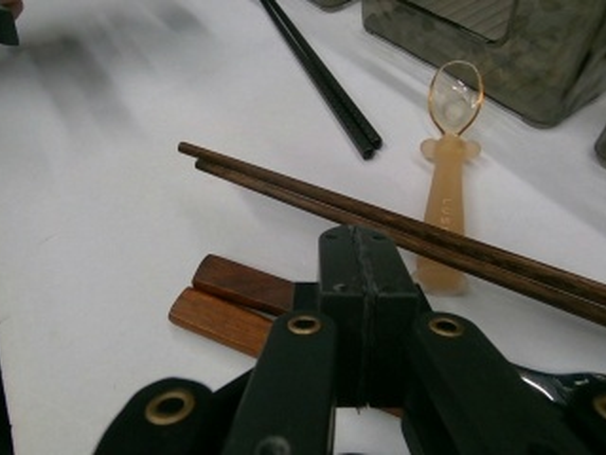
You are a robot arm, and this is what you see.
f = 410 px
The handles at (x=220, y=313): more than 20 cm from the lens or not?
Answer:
No
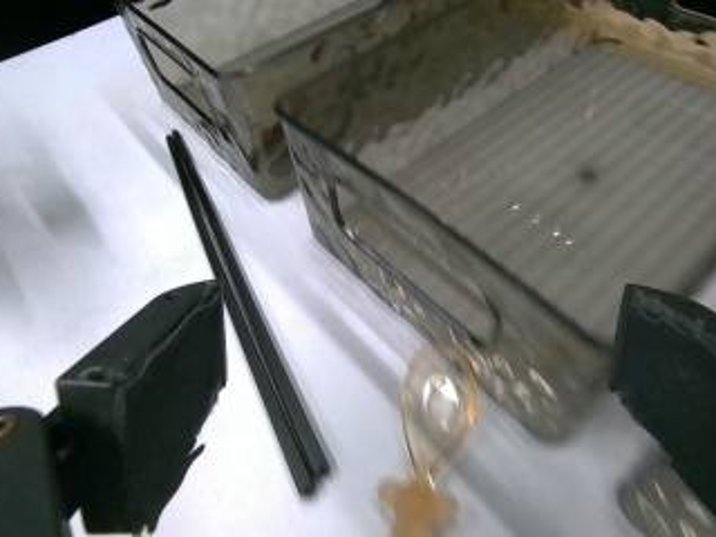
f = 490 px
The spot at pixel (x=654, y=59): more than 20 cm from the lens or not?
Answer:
Yes
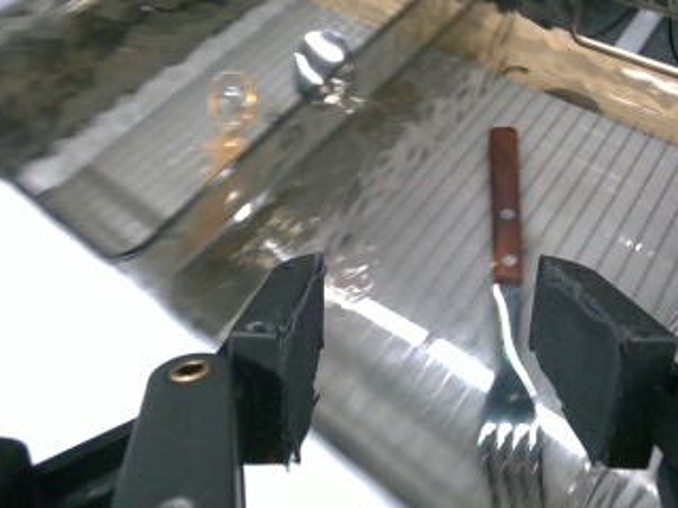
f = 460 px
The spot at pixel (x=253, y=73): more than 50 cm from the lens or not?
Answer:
No
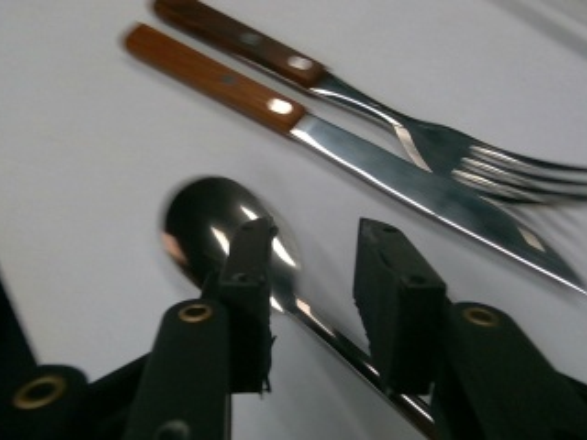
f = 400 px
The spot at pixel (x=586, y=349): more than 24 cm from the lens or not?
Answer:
No
